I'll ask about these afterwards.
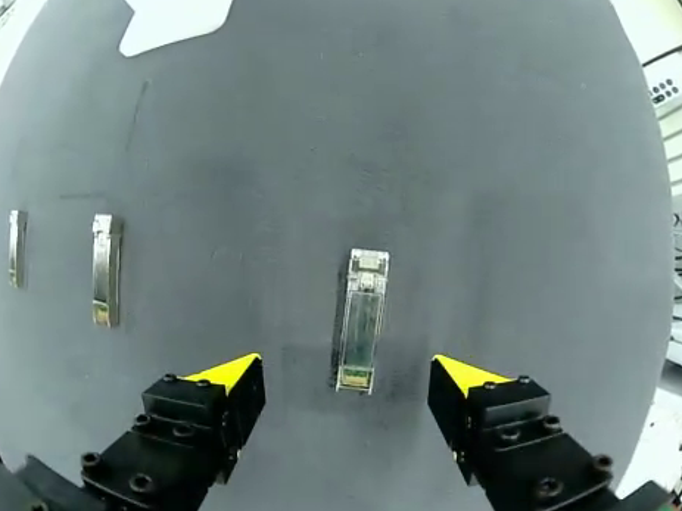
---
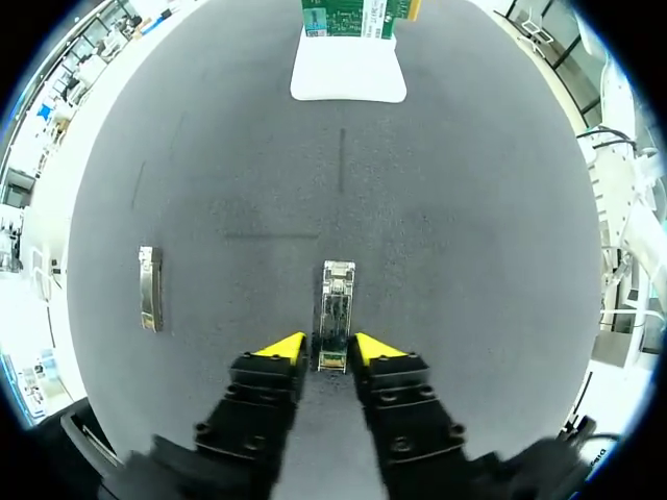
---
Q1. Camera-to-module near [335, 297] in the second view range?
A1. Roughly 4.2 in.

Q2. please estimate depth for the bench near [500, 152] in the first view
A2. It's about 5.0 in away.

